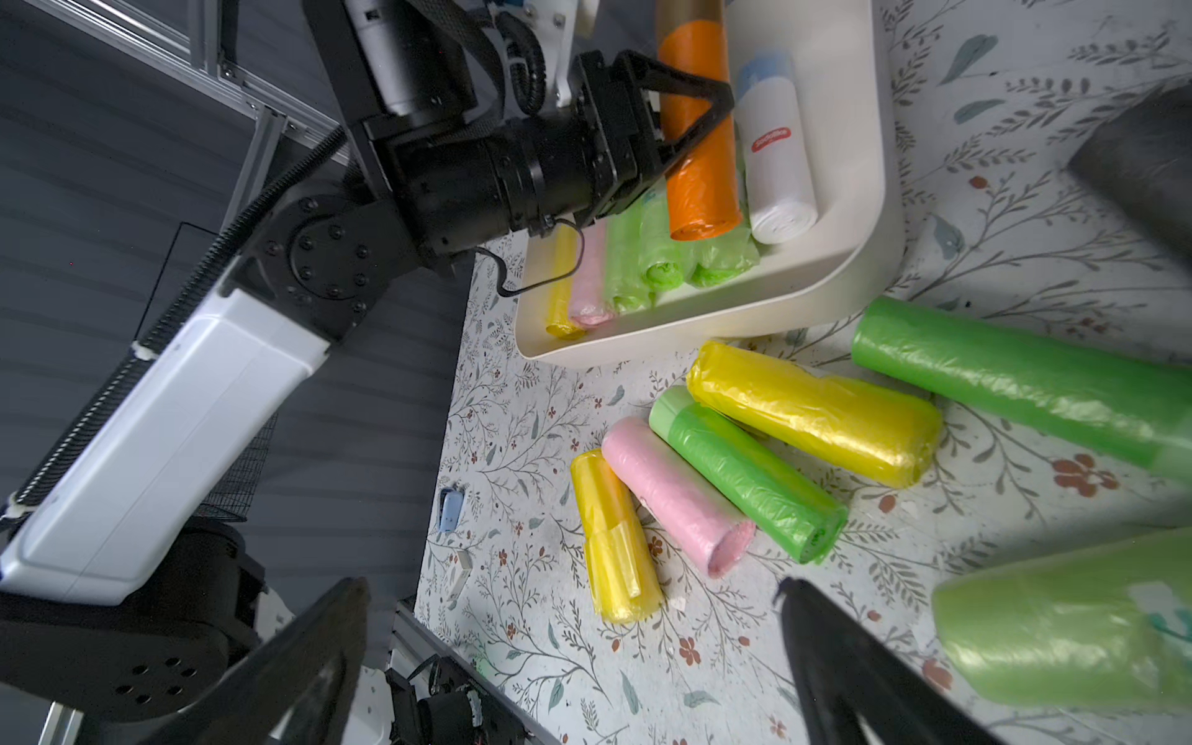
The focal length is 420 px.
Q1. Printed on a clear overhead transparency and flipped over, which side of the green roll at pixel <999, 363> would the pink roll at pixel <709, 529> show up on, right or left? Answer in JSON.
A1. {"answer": "right"}

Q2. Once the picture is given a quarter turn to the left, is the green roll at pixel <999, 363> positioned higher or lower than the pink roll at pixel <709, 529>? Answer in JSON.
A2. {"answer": "higher"}

